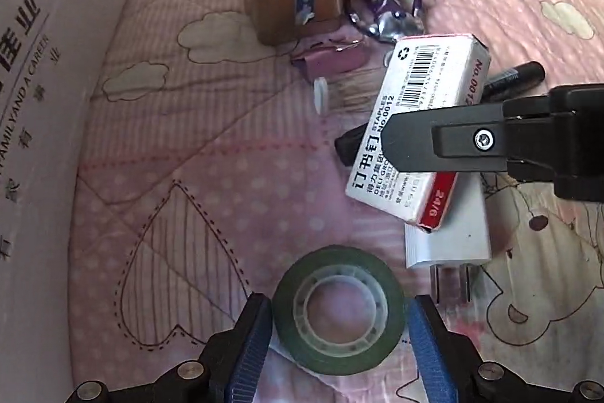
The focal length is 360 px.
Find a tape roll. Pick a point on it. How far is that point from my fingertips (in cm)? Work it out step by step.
Where the fingertips would meet: pixel (336, 303), depth ≈ 13.1 cm
Tape roll: pixel (353, 267), depth ≈ 12.9 cm
Ahead = object depth − fingertip depth = 12.9 − 13.1 = -0.2 cm
Right of the fingertips ≈ 0.6 cm
Down from the fingertips ≈ -1.4 cm
Distance = √(ahead² + right² + down²) = √((-0.2)² + 0.6² + (-1.4)²) = 1.5 cm
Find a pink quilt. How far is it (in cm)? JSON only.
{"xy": [210, 176], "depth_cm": 14.2}
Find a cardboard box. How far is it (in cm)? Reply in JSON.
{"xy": [433, 70], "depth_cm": 11.1}
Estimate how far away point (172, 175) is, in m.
0.140
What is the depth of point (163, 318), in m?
0.121
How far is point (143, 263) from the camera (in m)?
0.127
